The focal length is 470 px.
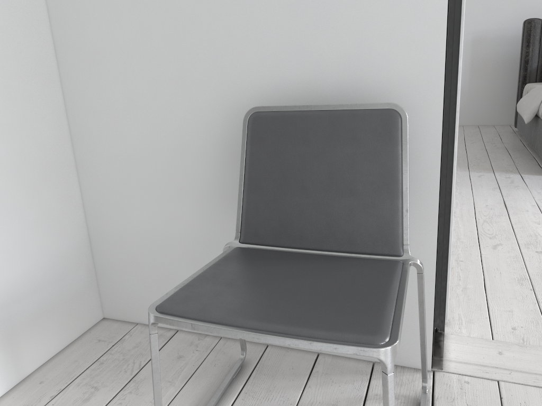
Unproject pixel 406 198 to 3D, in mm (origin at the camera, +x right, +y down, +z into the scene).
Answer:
(319, -7, 1109)

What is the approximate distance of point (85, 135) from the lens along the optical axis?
158cm

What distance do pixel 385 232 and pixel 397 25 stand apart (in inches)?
20.1

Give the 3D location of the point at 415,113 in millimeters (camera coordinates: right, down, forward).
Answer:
(370, -225, 1198)

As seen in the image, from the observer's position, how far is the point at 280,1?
48.6 inches

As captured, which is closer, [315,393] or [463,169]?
[315,393]

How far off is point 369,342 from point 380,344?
17 mm

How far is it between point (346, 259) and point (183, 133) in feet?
2.16

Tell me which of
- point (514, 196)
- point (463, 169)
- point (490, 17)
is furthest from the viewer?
point (490, 17)

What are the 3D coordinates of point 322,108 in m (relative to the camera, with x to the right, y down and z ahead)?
(0.13, -0.23, 1.17)

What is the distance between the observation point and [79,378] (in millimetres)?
1455

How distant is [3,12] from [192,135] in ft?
2.08

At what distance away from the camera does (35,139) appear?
1.47 meters

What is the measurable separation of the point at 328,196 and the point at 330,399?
58 centimetres

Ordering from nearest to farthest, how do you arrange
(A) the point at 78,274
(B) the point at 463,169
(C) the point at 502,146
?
1. (A) the point at 78,274
2. (B) the point at 463,169
3. (C) the point at 502,146

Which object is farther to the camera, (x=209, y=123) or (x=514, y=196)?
(x=514, y=196)

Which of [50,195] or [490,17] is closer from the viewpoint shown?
[50,195]

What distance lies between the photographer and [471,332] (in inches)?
61.8

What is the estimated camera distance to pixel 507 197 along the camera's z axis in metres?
2.93

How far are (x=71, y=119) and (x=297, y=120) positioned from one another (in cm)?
85

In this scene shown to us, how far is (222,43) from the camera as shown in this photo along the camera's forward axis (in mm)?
1322

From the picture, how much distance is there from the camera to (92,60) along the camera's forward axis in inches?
58.5

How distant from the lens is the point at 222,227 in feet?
4.93
